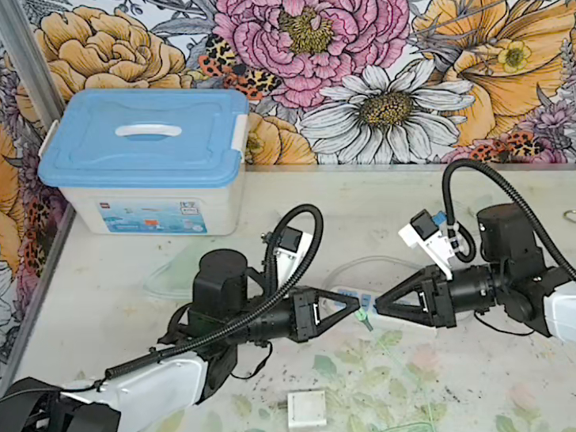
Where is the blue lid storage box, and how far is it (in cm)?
(127, 183), 99.1 cm
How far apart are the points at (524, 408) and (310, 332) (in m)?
0.374
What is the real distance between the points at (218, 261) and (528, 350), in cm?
55.2
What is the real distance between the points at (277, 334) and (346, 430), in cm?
23.3
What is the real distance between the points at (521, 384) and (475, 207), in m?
0.370
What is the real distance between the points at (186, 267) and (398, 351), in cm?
41.2
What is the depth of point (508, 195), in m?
0.626
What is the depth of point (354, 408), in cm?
92.3
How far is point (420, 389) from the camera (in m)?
0.939
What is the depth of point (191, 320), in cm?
71.6
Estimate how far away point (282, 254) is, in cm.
78.2
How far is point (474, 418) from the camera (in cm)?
90.4
